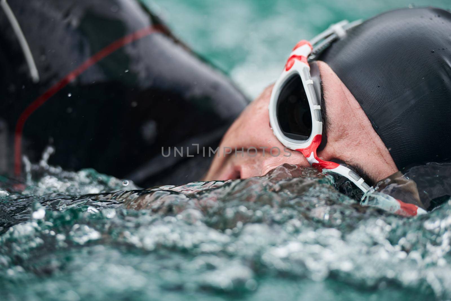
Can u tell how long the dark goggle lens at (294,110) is 5 centimetres
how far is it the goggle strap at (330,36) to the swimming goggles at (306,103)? 8 centimetres
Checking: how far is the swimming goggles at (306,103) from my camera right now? 44 centimetres
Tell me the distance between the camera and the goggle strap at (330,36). 48 centimetres
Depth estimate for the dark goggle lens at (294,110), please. 45 centimetres
